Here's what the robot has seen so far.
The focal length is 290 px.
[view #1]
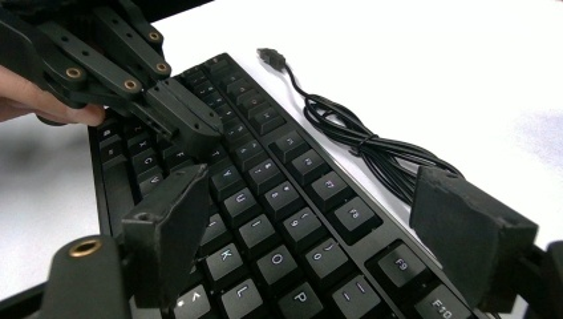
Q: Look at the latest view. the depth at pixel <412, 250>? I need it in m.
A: 0.116 meters
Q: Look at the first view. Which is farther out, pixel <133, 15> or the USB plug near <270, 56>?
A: the USB plug near <270, 56>
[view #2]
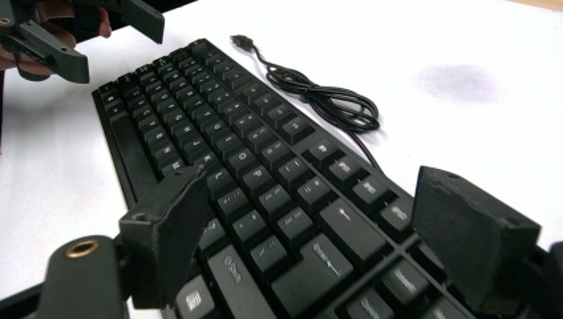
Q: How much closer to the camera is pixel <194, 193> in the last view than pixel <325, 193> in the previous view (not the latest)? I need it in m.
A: 0.063 meters
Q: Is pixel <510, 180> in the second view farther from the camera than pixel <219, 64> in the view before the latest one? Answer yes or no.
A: no
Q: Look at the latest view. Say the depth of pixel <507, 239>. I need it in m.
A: 0.061 meters
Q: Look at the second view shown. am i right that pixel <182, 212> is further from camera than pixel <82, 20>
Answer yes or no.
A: no
